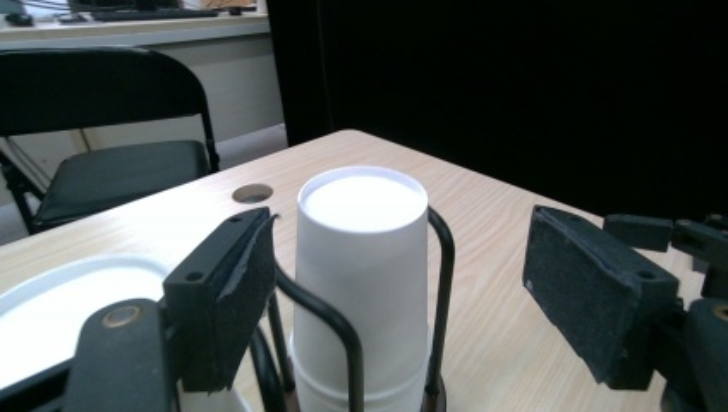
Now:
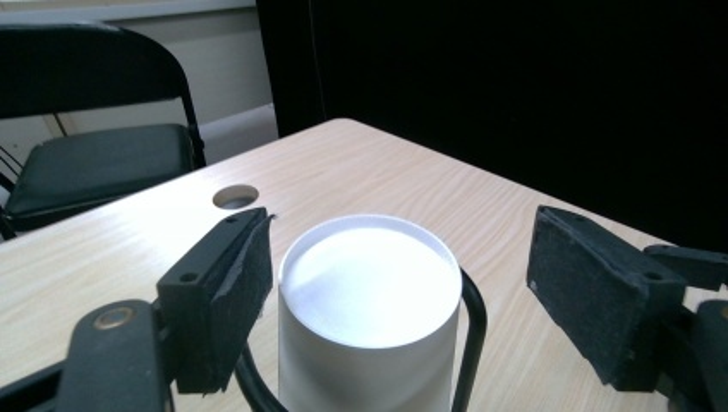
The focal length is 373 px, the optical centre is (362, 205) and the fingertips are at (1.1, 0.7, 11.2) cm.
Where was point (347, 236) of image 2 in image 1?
[348, 181]
